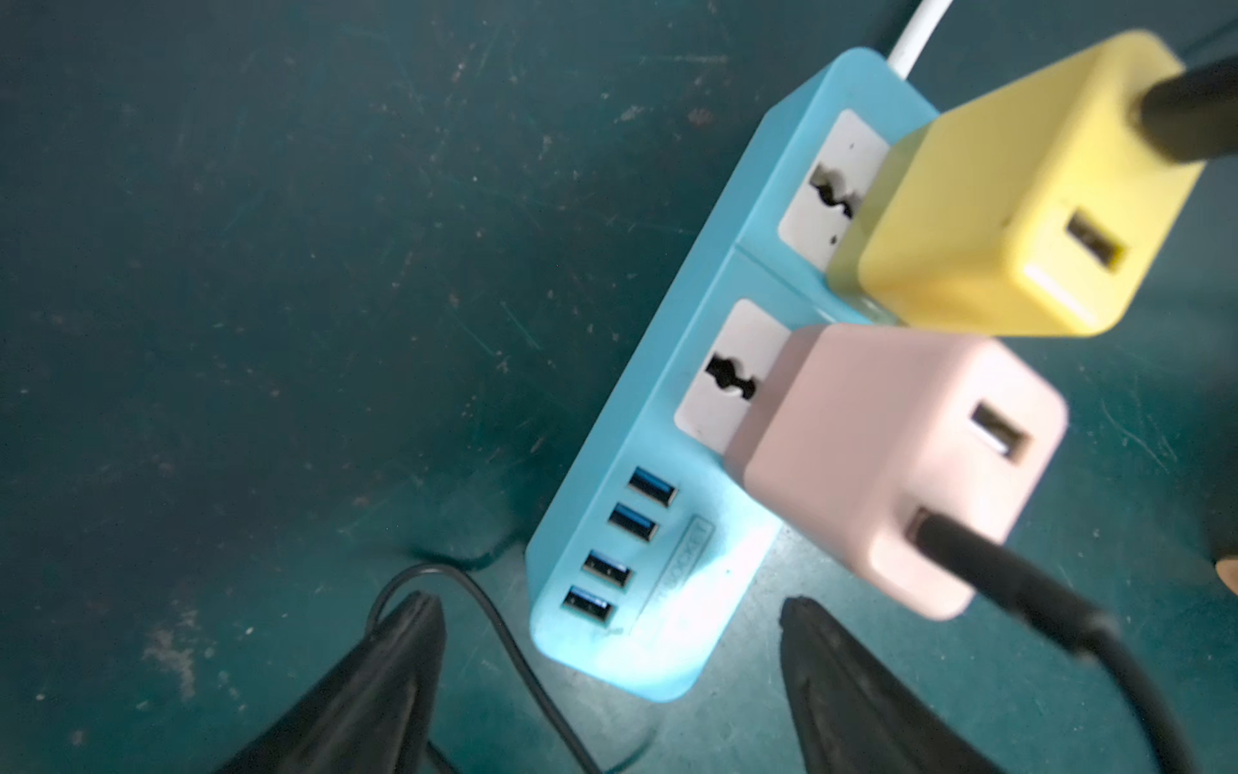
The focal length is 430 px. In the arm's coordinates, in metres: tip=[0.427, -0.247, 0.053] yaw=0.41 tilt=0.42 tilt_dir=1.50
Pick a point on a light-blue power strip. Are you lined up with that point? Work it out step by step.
Light-blue power strip: pixel (642, 565)
Going straight down, the gripper lands at: (607, 601)
Error right in the image ≈ 0.009 m
Error up in the image ≈ 0.008 m
Image right, in the arm's axes = (cos(yaw), sin(yaw)) = (cos(0.41), sin(0.41)) = (0.917, 0.399)
Image up, in the arm's axes = (-sin(yaw), cos(yaw)) = (-0.399, 0.917)
Move = error right × image right + error up × image up = 0.009 × (0.917, 0.399) + 0.008 × (-0.399, 0.917) = (0.005, 0.011) m
New position = tip + move = (0.427, -0.247) + (0.005, 0.011) = (0.432, -0.236) m
Length of the move = √(0.005² + 0.011²) = 0.012 m
Lined up (within 0.02 m)? 0.012 < 0.02, so yes
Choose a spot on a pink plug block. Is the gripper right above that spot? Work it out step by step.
Pink plug block: pixel (892, 423)
Going straight down, the gripper lands at: (607, 601)
Error right in the image ≈ 0.040 m
Error up in the image ≈ 0.046 m
Image right, in the arm's axes = (cos(yaw), sin(yaw)) = (cos(0.41), sin(0.41)) = (0.917, 0.399)
Image up, in the arm's axes = (-sin(yaw), cos(yaw)) = (-0.399, 0.917)
Move = error right × image right + error up × image up = 0.040 × (0.917, 0.399) + 0.046 × (-0.399, 0.917) = (0.018, 0.058) m
New position = tip + move = (0.427, -0.247) + (0.018, 0.058) = (0.445, -0.189) m
Length of the move = √(0.018² + 0.058²) = 0.061 m
Lined up (within 0.02 m)? 0.061 ≥ 0.02, so no
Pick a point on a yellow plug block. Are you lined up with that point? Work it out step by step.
Yellow plug block: pixel (1016, 216)
Going straight down, the gripper lands at: (607, 601)
Error right in the image ≈ 0.056 m
Error up in the image ≈ 0.076 m
Image right, in the arm's axes = (cos(yaw), sin(yaw)) = (cos(0.41), sin(0.41)) = (0.917, 0.399)
Image up, in the arm's axes = (-sin(yaw), cos(yaw)) = (-0.399, 0.917)
Move = error right × image right + error up × image up = 0.056 × (0.917, 0.399) + 0.076 × (-0.399, 0.917) = (0.021, 0.092) m
New position = tip + move = (0.427, -0.247) + (0.021, 0.092) = (0.448, -0.155) m
Length of the move = √(0.021² + 0.092²) = 0.094 m
Lined up (within 0.02 m)? 0.094 ≥ 0.02, so no
